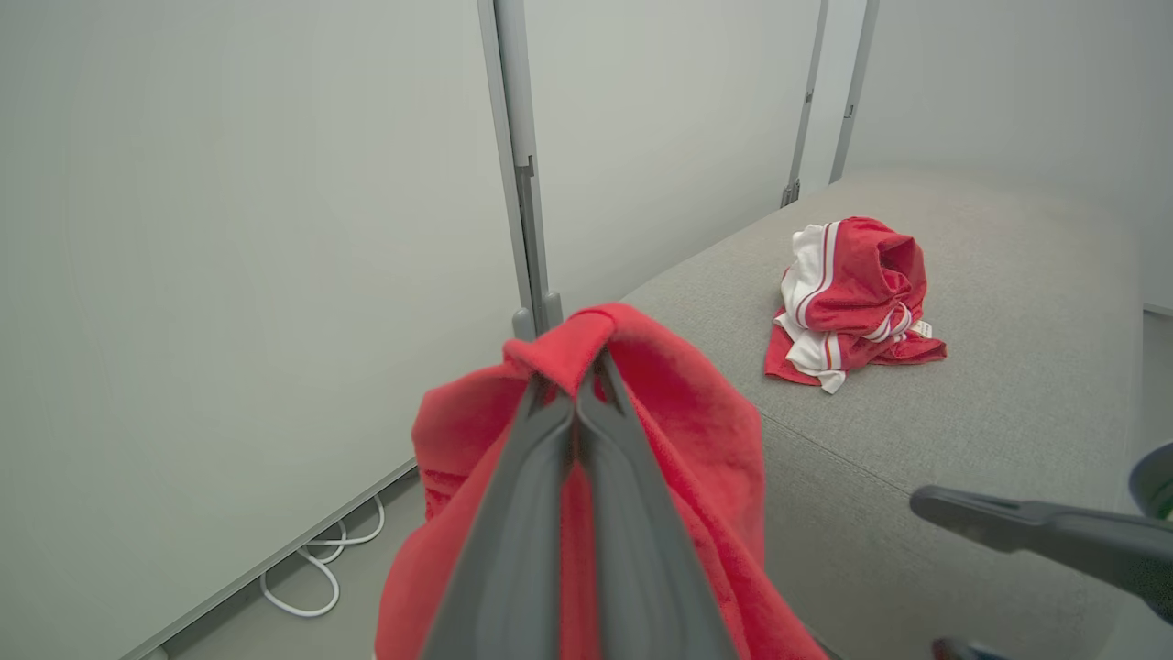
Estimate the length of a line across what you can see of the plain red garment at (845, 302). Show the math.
Real size ~ 16.8 cm
Edge pixels: (774, 320), (926, 283)
Apparent size = sqrt((926 - 774)**2 + (320 - 283)**2) = 156 px
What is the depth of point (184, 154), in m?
0.420
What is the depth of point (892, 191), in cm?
94.5
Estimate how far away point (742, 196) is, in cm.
133.5
